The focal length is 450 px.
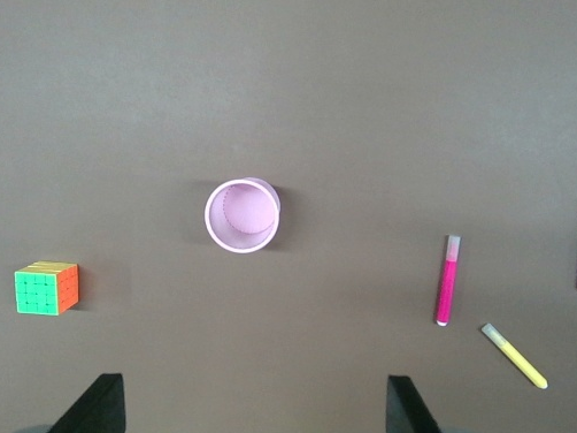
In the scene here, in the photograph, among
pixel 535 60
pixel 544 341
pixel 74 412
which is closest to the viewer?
pixel 74 412

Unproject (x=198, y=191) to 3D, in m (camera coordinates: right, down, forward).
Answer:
(-0.129, -0.035, 0.636)

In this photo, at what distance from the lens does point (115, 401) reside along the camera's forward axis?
14.2cm

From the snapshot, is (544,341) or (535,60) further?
(544,341)

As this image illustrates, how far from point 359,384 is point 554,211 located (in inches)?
14.78

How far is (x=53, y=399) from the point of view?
69.1 cm

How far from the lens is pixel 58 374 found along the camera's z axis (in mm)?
684

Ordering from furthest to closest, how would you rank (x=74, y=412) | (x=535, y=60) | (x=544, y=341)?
(x=544, y=341) > (x=535, y=60) > (x=74, y=412)

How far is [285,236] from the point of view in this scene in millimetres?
641

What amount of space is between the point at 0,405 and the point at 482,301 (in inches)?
30.34

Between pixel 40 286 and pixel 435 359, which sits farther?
pixel 435 359

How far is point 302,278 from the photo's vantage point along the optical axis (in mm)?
649

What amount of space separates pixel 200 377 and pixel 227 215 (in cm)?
25.7

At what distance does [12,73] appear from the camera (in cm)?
62.2

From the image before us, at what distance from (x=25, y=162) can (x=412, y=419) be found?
67.7cm

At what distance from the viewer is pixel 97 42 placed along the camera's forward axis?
612 millimetres

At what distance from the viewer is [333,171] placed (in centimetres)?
62.6

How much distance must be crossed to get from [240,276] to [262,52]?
31.4 cm

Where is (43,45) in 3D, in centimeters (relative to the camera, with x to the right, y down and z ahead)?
(-33.9, -23.5, 61.5)

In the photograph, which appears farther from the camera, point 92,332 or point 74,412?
point 92,332

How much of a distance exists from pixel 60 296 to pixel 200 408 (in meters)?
0.271

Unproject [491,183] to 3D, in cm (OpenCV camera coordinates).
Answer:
(28.1, -4.5, 62.1)

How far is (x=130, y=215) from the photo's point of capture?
0.645 meters
